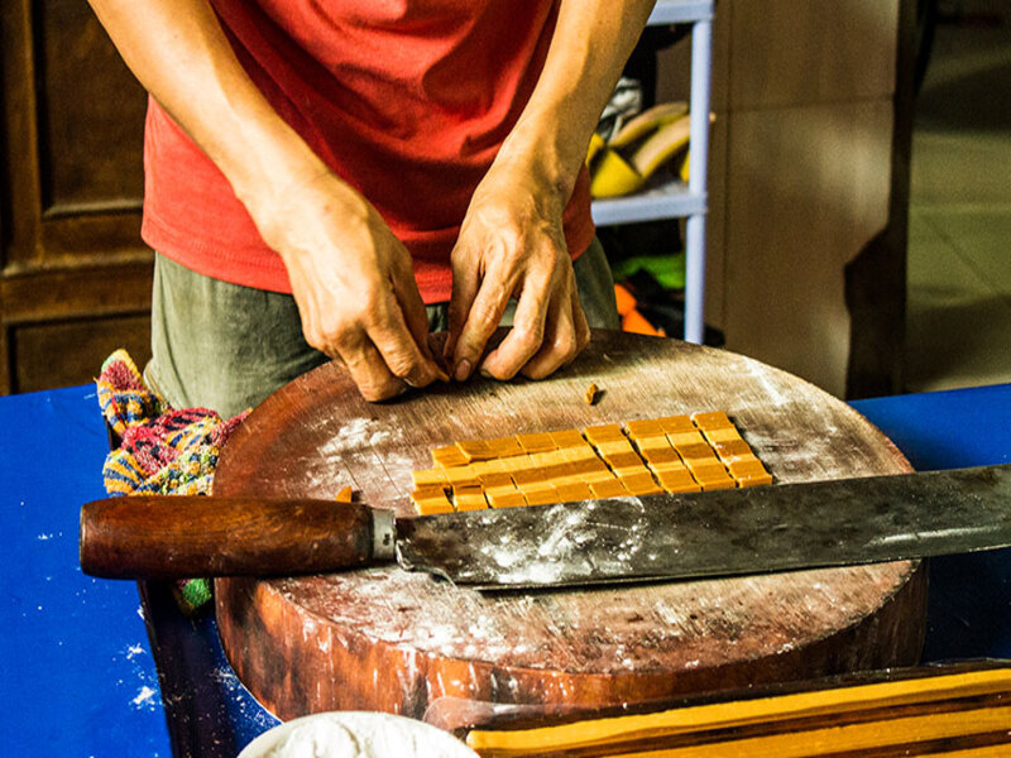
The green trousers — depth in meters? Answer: That's 1.448 m.
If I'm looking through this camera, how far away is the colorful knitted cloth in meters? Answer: Around 1.283 m.
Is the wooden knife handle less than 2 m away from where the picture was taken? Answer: yes
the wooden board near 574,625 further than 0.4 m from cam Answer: yes
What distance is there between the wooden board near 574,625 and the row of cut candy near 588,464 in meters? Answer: approx 0.168 m
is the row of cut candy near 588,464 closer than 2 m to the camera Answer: yes
